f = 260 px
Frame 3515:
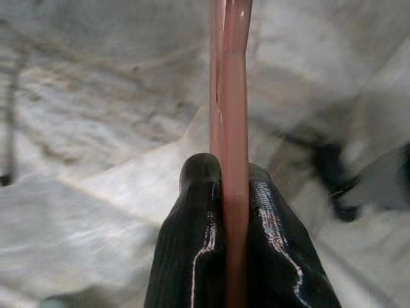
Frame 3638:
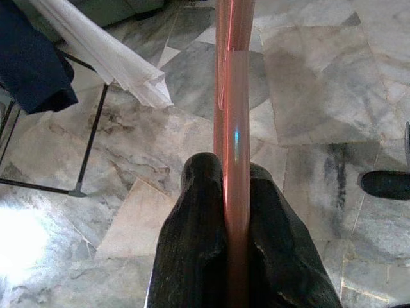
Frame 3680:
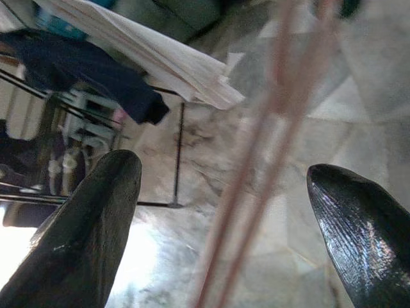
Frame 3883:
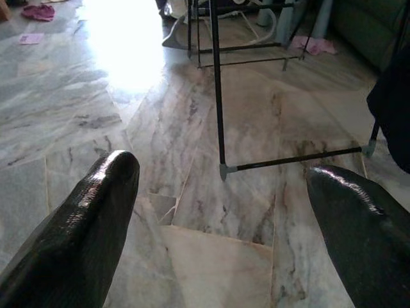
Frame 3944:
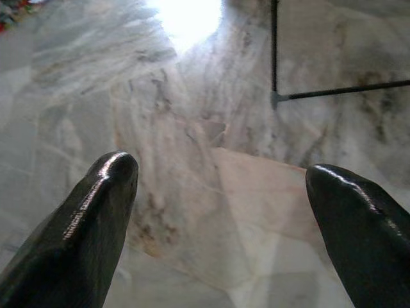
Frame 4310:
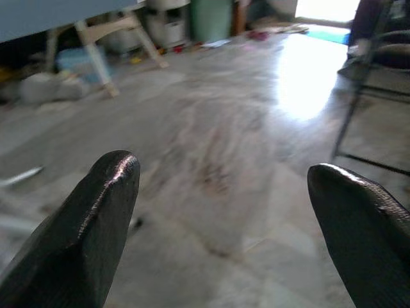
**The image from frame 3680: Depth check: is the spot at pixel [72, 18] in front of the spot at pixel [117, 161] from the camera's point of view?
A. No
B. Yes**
A

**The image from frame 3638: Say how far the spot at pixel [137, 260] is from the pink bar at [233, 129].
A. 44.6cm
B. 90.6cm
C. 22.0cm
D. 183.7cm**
B

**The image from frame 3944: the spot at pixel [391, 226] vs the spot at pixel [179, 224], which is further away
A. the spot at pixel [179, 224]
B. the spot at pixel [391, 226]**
A

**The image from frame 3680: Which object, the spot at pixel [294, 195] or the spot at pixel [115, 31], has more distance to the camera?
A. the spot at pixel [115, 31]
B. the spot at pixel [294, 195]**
B

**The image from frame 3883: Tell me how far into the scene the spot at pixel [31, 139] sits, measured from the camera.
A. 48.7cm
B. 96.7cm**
B

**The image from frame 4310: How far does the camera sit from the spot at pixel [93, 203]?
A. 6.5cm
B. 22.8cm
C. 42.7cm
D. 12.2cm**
A

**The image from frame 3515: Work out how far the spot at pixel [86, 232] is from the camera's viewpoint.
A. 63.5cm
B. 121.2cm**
A

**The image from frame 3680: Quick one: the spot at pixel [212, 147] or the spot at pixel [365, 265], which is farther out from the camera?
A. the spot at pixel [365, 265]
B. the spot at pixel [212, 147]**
B

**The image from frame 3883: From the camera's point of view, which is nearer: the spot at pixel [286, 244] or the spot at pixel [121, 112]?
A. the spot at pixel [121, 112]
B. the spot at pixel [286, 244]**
B

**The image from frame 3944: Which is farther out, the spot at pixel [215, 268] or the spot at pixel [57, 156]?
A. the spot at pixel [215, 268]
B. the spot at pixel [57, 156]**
B

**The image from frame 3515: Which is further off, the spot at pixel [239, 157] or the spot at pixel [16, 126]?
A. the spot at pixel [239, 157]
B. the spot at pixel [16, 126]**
B

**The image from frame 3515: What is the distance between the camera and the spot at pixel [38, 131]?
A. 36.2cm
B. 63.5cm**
B

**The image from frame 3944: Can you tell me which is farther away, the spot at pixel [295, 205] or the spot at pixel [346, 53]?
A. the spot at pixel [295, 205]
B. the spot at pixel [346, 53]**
B

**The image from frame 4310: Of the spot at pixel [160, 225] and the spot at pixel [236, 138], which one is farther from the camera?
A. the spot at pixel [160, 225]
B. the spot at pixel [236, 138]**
B

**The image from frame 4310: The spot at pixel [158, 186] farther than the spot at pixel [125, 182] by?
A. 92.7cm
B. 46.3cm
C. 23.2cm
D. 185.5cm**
A

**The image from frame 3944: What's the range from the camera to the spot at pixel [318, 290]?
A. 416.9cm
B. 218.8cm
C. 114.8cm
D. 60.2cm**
D

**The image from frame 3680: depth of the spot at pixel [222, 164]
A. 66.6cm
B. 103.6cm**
B

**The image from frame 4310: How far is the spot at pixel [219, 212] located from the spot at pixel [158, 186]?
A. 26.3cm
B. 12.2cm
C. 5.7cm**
A

